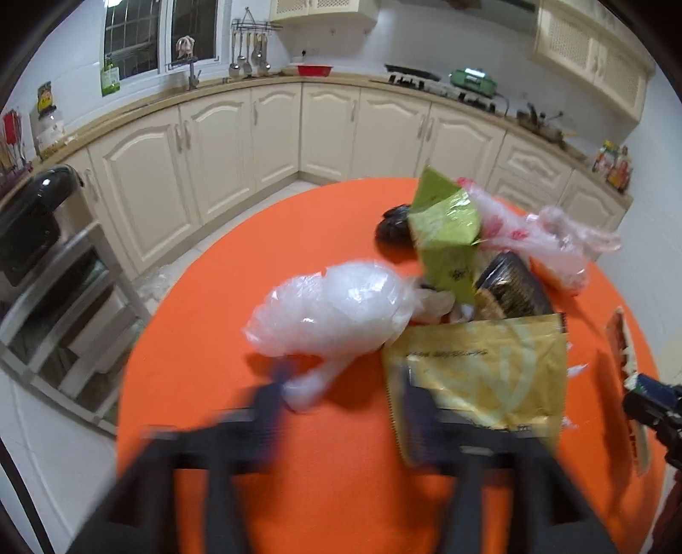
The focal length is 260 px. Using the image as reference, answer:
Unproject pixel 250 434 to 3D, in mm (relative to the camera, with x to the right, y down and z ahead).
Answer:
(-28, 43, 70)

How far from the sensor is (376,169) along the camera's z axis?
1518 mm

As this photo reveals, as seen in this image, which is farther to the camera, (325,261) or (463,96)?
(463,96)

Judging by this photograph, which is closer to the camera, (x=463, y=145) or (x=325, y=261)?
(x=325, y=261)

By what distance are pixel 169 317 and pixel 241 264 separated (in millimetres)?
80

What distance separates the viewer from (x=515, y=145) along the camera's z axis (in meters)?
1.000

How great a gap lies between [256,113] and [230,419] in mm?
1457

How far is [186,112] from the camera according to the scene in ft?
2.562

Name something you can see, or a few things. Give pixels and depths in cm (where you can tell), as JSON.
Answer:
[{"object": "crumpled clear plastic bag", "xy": [333, 313]}, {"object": "black cooker", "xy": [30, 222]}, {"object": "green packet", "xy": [448, 230]}, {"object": "yellow wrapper", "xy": [481, 370]}, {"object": "orange table", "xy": [239, 264], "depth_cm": 23.2}]

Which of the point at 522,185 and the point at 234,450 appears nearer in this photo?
the point at 234,450

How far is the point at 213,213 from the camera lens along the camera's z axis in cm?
121.2

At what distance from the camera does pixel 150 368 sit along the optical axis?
0.155 meters

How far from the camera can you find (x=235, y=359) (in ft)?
0.561

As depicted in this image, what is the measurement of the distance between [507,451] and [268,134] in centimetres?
157.1

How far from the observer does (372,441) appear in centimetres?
14.4

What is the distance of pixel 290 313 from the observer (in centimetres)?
15.0

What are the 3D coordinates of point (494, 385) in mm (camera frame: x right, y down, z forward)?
(94, 58, 144)

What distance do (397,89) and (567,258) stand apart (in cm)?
137.6
